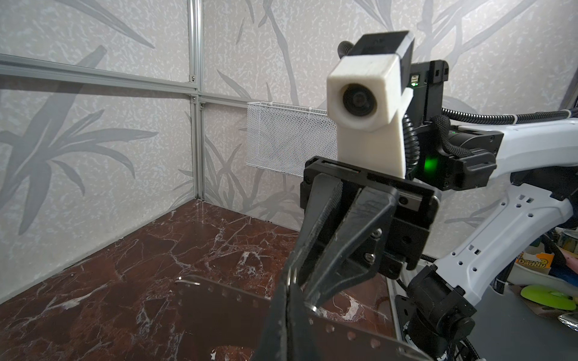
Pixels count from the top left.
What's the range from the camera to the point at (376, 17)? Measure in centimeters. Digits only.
53.8

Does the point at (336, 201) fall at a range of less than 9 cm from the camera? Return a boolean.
False

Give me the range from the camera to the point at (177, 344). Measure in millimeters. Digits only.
348

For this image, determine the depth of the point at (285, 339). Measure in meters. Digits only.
0.065

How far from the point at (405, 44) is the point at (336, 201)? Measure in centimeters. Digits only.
9.4

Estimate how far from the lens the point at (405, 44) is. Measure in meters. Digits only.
0.103

